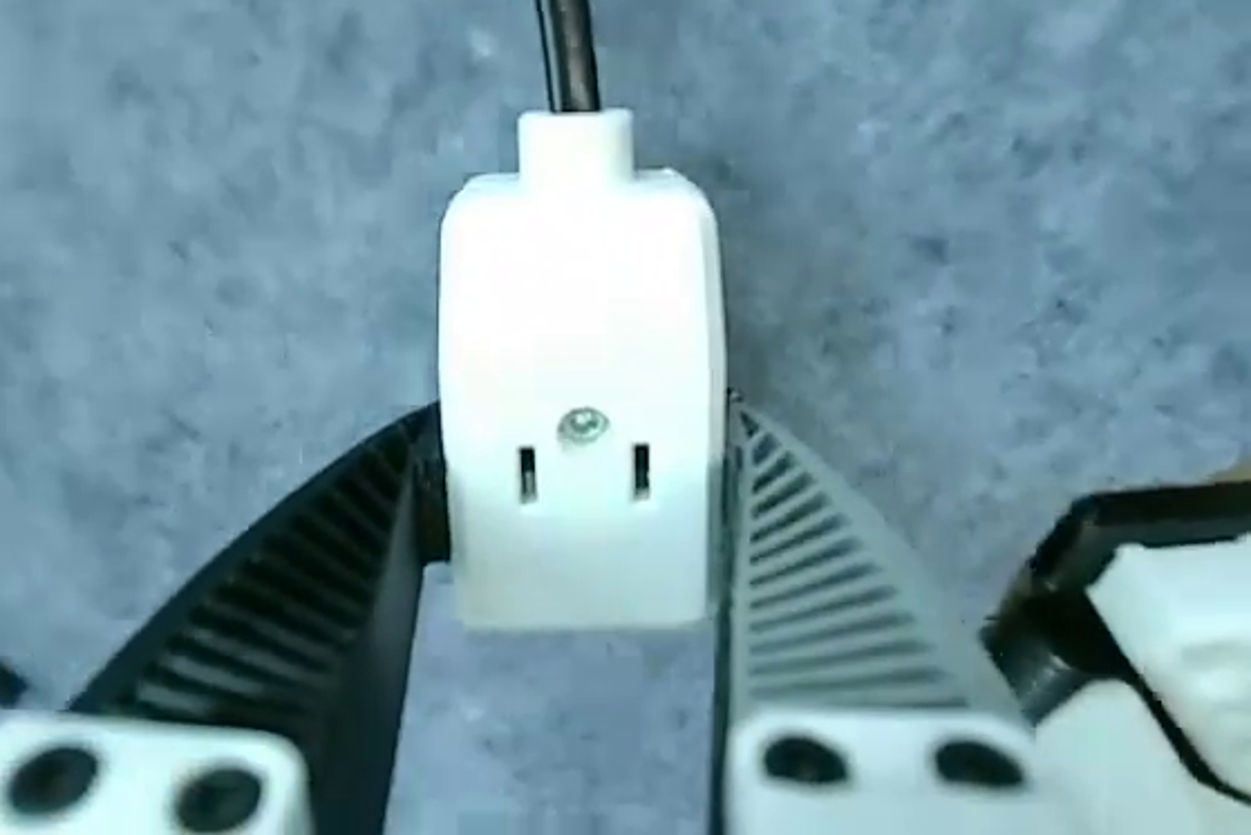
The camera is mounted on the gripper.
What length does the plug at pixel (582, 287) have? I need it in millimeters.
57 mm.
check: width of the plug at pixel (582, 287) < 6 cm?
Yes.
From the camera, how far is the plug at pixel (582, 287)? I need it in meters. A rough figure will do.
0.11 m.
